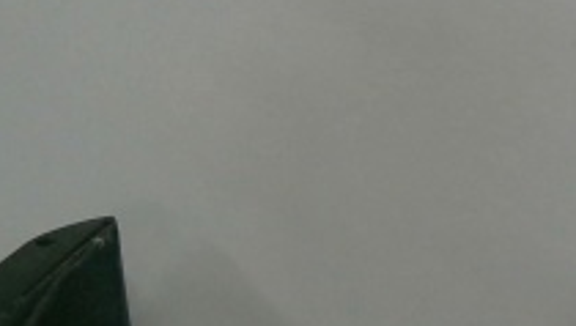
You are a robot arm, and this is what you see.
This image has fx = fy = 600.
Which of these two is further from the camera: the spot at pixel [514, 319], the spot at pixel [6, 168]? The spot at pixel [6, 168].
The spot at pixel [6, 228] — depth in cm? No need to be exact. Approx. 13 centimetres.
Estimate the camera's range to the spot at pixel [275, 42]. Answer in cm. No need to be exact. Approx. 14 centimetres.
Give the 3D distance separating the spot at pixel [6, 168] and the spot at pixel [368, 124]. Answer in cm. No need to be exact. Approx. 8 centimetres.
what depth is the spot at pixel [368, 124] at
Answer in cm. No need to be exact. Approx. 13 centimetres.
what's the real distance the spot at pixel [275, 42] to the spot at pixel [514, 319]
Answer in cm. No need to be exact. Approx. 8 centimetres.
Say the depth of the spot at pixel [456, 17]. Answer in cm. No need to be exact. Approx. 14 centimetres.
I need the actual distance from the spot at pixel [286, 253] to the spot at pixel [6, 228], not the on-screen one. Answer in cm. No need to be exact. Approx. 6 centimetres.
